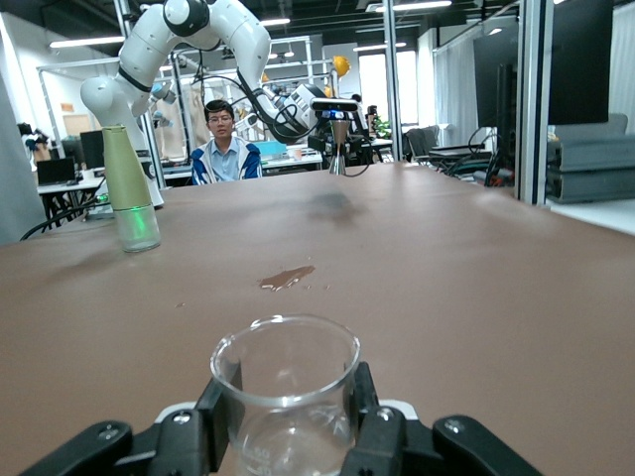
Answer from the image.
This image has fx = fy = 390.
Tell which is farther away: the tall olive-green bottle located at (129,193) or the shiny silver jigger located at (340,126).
The shiny silver jigger
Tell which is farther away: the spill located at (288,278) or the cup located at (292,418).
The spill
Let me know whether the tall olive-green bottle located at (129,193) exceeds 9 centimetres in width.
No
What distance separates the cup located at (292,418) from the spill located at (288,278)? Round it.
Around 15 inches
